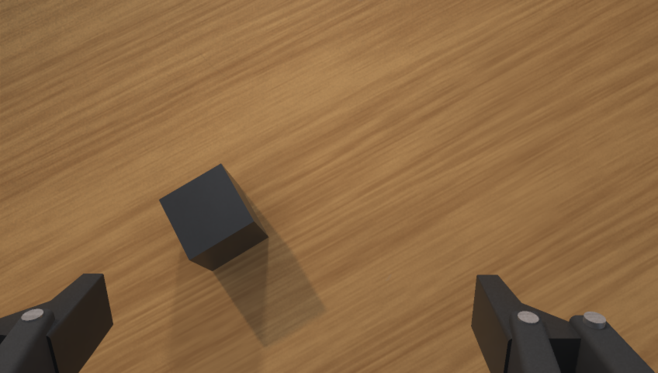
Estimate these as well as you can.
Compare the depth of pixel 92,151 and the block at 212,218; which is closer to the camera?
The block at 212,218

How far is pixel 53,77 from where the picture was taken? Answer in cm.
Around 25.3 cm

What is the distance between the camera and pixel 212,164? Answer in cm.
Around 23.0 cm

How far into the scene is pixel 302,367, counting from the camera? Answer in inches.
Around 7.8 in

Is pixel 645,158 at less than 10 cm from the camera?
No

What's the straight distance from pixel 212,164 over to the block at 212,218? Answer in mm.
Around 46 mm

